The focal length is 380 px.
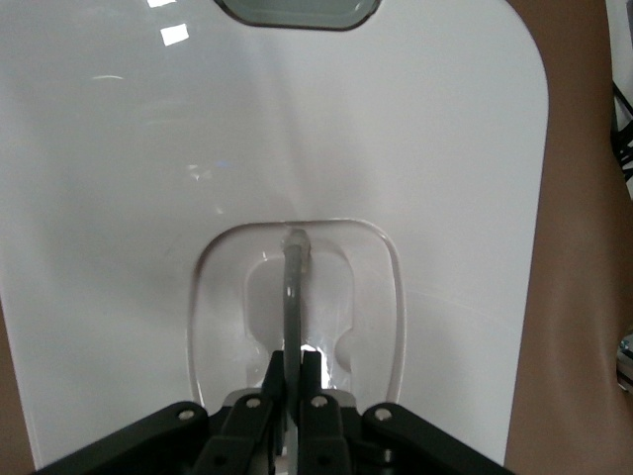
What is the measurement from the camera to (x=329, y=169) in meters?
0.309

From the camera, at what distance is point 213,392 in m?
0.272

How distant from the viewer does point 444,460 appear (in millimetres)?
91

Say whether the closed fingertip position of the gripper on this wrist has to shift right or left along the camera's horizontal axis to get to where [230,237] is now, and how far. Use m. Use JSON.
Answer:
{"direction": "left", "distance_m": 0.055}

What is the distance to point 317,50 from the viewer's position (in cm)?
30.0

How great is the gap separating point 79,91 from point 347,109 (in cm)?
19.9

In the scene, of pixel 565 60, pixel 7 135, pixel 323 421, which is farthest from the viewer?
pixel 565 60

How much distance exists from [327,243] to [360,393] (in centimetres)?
11.8

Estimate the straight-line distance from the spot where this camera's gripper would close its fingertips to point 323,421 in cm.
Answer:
5.8

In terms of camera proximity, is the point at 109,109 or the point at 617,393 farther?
the point at 617,393

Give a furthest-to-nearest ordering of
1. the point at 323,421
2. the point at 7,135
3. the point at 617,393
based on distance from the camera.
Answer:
1. the point at 617,393
2. the point at 7,135
3. the point at 323,421

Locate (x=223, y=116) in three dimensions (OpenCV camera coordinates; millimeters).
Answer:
(-72, -94, 287)

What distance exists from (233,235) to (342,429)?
19.8cm

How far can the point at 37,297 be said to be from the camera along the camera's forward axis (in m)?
0.272

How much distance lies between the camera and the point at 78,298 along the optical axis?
0.911ft

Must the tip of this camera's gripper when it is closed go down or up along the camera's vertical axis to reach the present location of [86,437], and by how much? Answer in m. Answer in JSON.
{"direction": "down", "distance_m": 0.087}

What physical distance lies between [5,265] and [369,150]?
0.284 meters

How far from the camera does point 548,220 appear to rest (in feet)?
1.462

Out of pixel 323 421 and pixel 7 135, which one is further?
pixel 7 135

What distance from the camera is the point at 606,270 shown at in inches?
18.20

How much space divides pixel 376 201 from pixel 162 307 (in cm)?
19.1

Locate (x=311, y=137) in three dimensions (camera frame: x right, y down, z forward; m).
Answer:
(-0.007, -0.083, 0.302)

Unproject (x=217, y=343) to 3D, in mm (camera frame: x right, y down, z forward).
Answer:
(-73, 73, 272)

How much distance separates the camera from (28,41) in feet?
0.863

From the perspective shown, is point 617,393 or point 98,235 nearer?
point 98,235

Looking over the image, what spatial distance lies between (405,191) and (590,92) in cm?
26.2

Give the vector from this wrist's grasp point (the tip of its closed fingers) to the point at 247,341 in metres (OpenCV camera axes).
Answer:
(-0.039, 0.007, 0.101)
